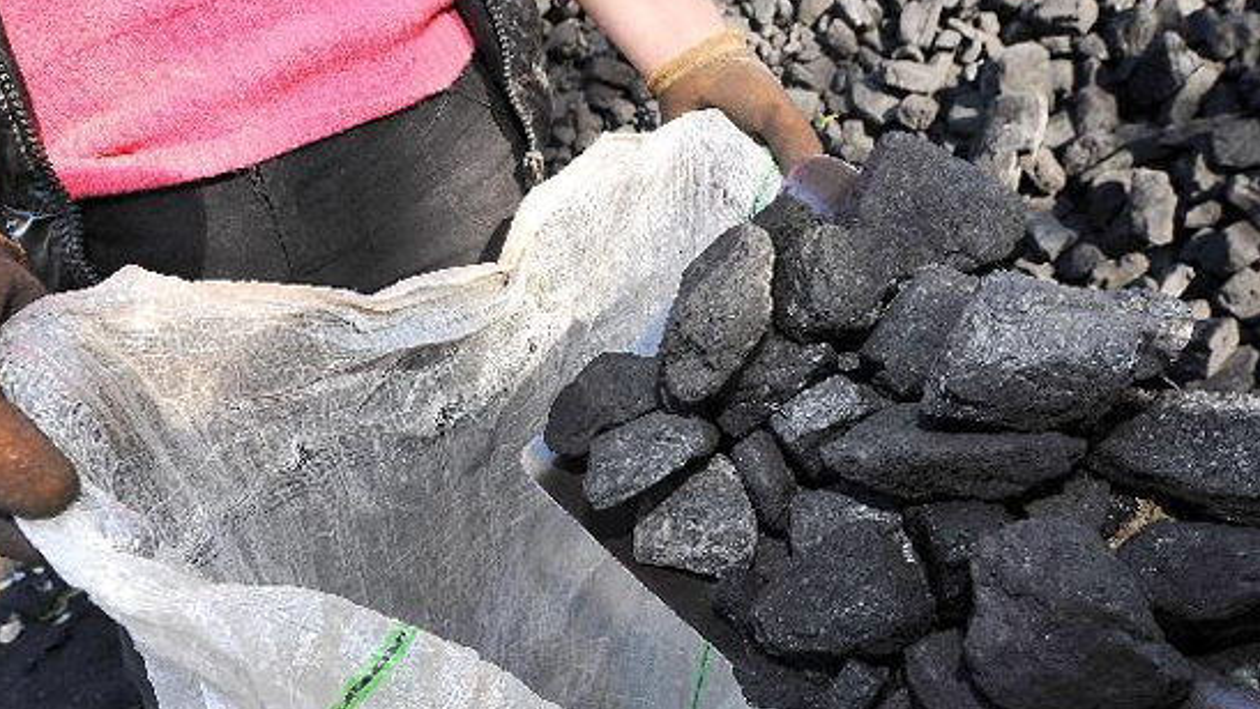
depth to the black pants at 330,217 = 75.6 centimeters
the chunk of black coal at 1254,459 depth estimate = 54.0 centimeters
